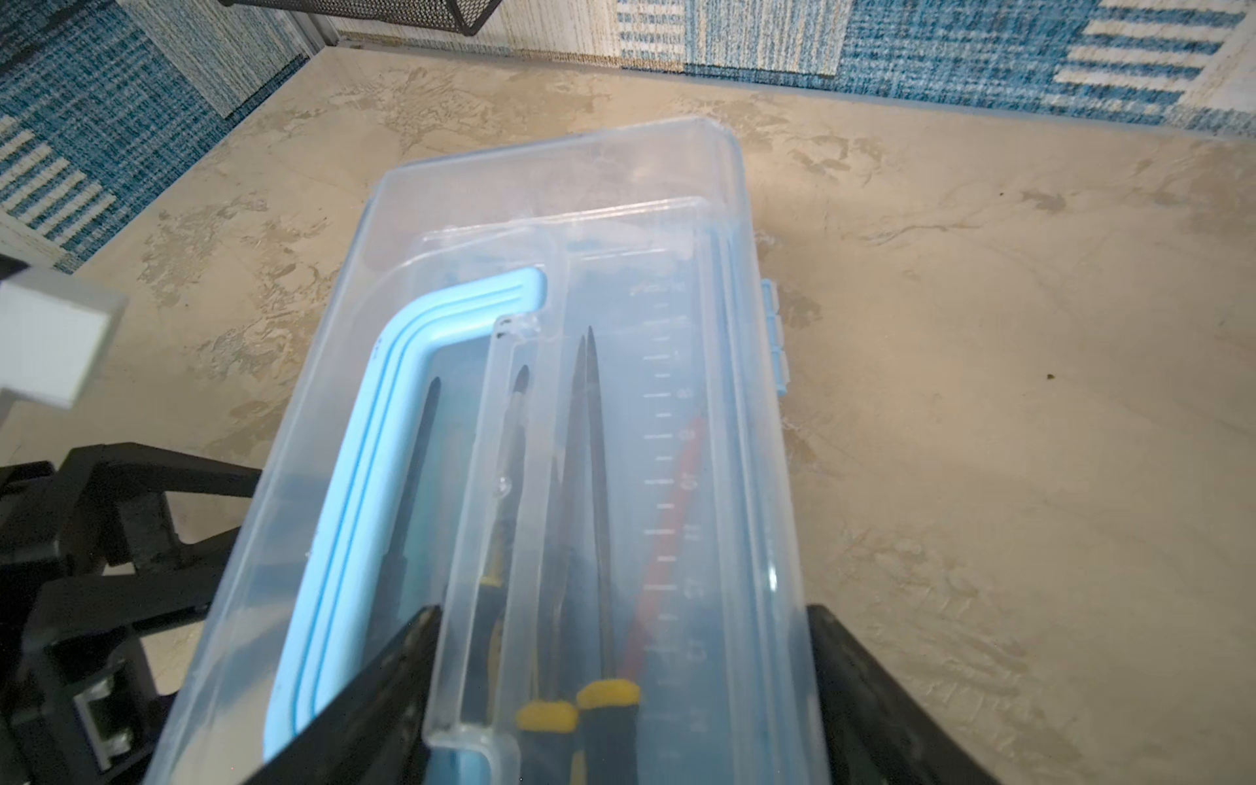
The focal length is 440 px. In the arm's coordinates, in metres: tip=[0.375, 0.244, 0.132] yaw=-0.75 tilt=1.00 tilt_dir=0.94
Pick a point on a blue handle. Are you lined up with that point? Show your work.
Blue handle: at (455, 314)
Going straight down, the gripper lands at: (666, 650)
Error right in the image ≈ -0.048 m
Error up in the image ≈ 0.082 m
Image right, in the arm's axes = (cos(yaw), sin(yaw)) = (cos(-0.75), sin(-0.75)) = (0.732, -0.682)
Image up, in the arm's axes = (-sin(yaw), cos(yaw)) = (0.682, 0.732)
Move = error right · image right + error up · image up = -0.048 · (0.732, -0.682) + 0.082 · (0.682, 0.732) = (0.021, 0.093) m
New position = tip + move = (0.375, 0.244) + (0.021, 0.093) = (0.396, 0.337) m
Distance to move = √(0.021² + 0.093²) = 0.095 m
Lined up (within 0.02 m)? 0.095 ≥ 0.02, so no
